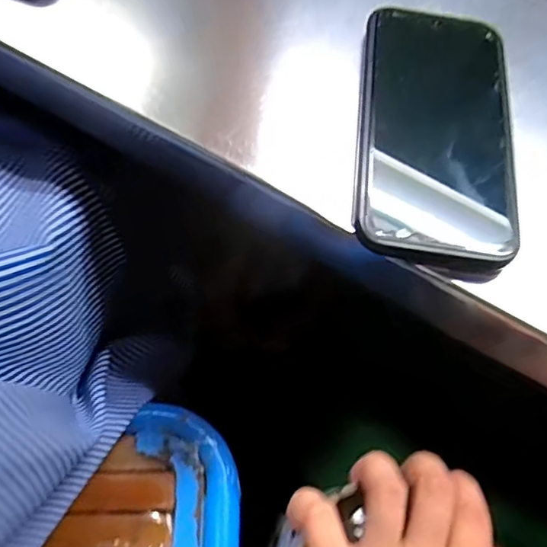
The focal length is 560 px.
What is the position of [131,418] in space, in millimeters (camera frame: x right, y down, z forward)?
(-88, 91, 352)

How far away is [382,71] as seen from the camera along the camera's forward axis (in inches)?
11.86

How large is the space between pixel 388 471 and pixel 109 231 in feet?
0.77

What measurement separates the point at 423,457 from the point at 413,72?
0.20 meters

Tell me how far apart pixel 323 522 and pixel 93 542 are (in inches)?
6.40

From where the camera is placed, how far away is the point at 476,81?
0.31m

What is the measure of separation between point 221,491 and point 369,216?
19.4 centimetres

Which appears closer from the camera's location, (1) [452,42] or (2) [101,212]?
(1) [452,42]

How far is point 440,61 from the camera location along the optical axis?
12.29 inches

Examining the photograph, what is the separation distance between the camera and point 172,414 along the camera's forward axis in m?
0.35

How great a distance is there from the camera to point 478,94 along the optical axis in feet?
0.99

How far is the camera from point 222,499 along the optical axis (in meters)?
0.34

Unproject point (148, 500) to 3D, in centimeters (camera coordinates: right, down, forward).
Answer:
(-7.4, 13.5, 33.4)

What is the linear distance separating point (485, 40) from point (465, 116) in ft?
0.20

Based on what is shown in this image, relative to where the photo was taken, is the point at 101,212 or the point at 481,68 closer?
the point at 481,68

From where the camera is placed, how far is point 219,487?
0.34 m

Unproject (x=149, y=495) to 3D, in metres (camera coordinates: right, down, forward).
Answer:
(-0.073, 0.133, 0.336)

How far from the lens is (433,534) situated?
0.23m

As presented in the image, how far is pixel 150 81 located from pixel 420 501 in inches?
17.94

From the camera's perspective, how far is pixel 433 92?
0.30 m
